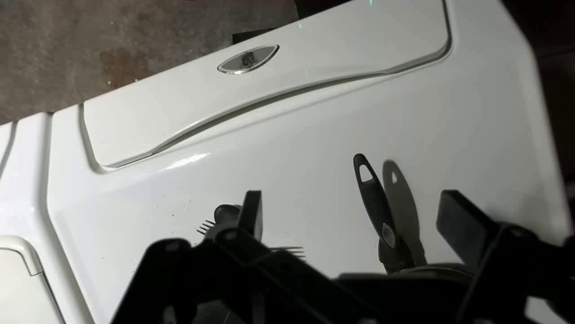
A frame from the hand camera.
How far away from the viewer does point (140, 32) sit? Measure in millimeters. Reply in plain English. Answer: The range from the camera to point (140, 32) is 1329 mm.
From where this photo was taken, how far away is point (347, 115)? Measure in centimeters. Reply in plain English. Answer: Point (347, 115) lies at roughly 40.2 cm from the camera.
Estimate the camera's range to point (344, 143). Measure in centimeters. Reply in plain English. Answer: The range from the camera to point (344, 143) is 40.6 cm.
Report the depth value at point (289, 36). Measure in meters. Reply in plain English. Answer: Point (289, 36) is at a depth of 0.452 m.
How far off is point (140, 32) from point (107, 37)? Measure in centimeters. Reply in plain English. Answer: The vector from point (107, 37) to point (140, 32) has a length of 14.6 cm.
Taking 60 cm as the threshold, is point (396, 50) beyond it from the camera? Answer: No
